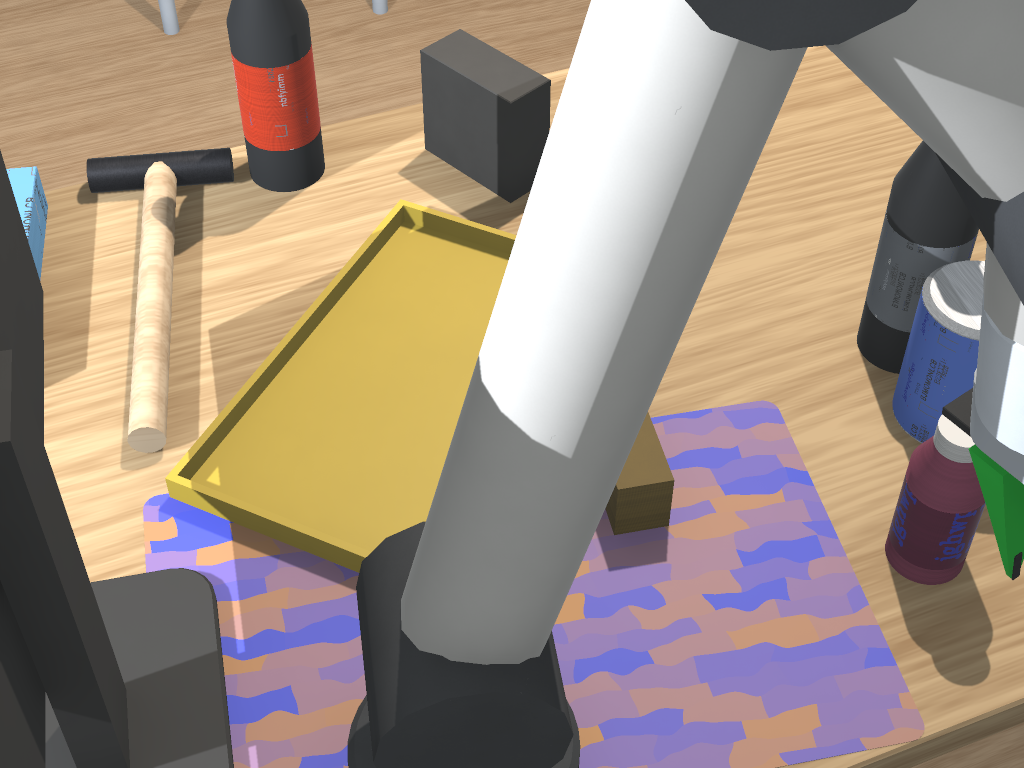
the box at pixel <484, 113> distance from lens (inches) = 44.3
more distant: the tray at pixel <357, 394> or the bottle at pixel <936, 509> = tray
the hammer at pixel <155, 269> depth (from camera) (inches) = 42.1
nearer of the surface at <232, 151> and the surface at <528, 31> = surface at <232, 151>
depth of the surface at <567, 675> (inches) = 33.9
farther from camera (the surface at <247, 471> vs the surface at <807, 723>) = surface at <247, 471>
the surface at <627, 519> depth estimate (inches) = 36.4
